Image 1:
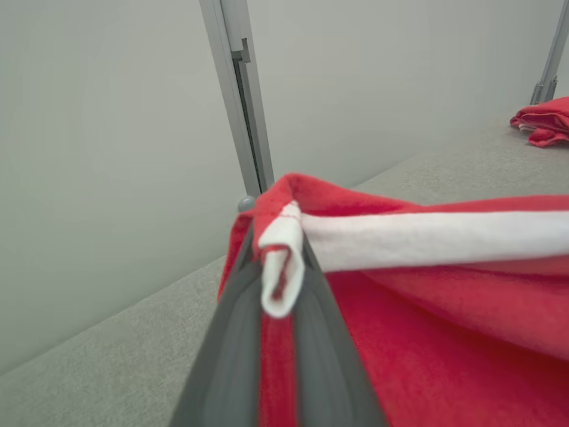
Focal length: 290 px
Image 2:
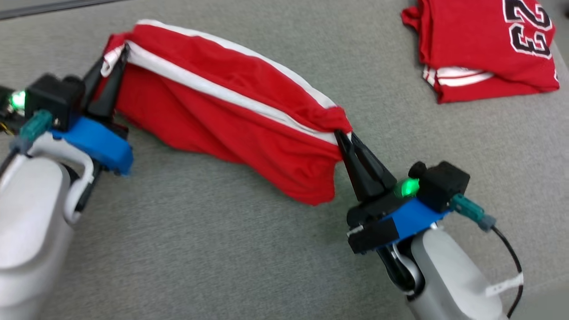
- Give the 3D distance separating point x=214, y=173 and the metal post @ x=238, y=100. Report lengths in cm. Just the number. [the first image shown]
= 12.9
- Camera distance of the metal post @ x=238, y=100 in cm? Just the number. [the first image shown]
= 47.3
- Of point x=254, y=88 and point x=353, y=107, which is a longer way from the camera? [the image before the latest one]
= point x=353, y=107
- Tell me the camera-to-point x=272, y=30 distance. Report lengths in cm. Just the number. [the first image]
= 44.2
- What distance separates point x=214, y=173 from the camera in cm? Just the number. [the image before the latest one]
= 50.7
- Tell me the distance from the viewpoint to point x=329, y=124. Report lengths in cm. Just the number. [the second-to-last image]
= 58.7
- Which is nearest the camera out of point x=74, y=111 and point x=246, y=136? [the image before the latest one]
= point x=74, y=111
